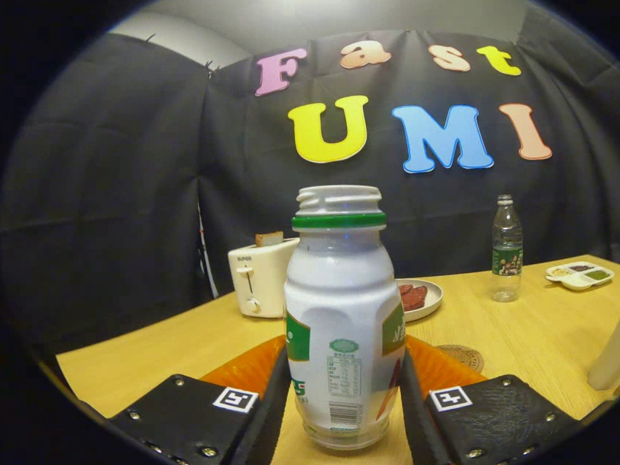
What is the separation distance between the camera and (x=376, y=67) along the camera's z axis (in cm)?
70.9

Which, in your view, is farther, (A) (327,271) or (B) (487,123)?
(B) (487,123)

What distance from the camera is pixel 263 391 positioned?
0.074 metres

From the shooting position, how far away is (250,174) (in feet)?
2.791

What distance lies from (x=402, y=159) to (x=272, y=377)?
30.25 inches

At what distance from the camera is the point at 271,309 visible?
1.409 feet

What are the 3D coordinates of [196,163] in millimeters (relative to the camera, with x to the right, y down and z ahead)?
(-457, -309, 832)

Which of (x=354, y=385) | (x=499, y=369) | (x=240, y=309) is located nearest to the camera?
(x=354, y=385)

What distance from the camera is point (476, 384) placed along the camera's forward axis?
0.176ft

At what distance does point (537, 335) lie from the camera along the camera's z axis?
0.182 m

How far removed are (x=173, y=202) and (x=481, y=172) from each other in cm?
105.5

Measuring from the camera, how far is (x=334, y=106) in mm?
771

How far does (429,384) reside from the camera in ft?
0.227

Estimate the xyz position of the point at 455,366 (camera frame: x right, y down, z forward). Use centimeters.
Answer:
(6.3, 7.1, 7.8)

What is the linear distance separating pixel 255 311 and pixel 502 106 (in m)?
1.077

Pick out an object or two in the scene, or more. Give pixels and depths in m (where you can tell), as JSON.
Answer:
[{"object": "round dark woven coaster", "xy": [462, 355], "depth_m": 0.194}, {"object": "clear water bottle", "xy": [507, 250]}, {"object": "bench", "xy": [532, 333], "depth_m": 0.193}, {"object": "small divided dish", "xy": [580, 275]}, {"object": "toaster", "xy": [258, 279], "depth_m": 0.426}, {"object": "plate", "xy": [432, 301]}]

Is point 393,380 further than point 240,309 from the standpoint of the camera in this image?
No

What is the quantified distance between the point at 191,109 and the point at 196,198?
1.406ft
